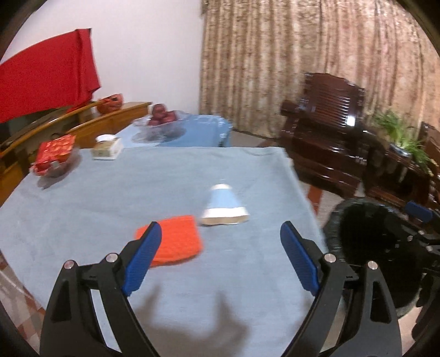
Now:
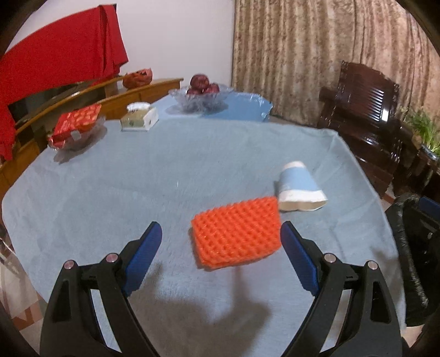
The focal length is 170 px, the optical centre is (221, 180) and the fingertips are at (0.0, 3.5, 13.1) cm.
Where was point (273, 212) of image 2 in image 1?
[191, 226]
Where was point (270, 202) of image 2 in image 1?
[189, 218]
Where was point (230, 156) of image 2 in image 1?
[176, 180]
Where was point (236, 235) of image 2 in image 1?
[165, 243]
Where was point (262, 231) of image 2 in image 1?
[183, 240]
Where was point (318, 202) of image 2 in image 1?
[237, 217]
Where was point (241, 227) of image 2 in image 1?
[169, 237]
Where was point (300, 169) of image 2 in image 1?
[225, 190]
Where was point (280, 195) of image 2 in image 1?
[205, 213]
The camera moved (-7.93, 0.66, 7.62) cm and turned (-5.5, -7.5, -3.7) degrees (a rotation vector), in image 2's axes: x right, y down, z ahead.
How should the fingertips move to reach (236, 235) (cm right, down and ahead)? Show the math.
Match in image 1: (165, 243)
Lens distortion: too large to triangulate
Estimated depth: about 17.3 cm
Right of the camera: about 1.6 cm
Down from the camera: about 5.9 cm
From the fingertips = (right, down, depth) - fingertips = (1.6, 5.9, 17.3) - (0.0, 3.5, 13.1) = (1.6, 2.4, 4.2) cm
If I closed now, would that point be between the fingertips? no
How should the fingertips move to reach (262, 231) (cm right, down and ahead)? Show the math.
Match in image 1: (183, 240)
Lens distortion: too large to triangulate
Estimated depth: about 17.8 cm
Right of the camera: about 4.5 cm
Down from the camera: about 5.7 cm
From the fingertips = (right, down, depth) - fingertips = (4.5, 5.7, 17.8) - (0.0, 3.5, 13.1) = (4.5, 2.2, 4.7) cm
If I closed now, would that point be between the fingertips? no
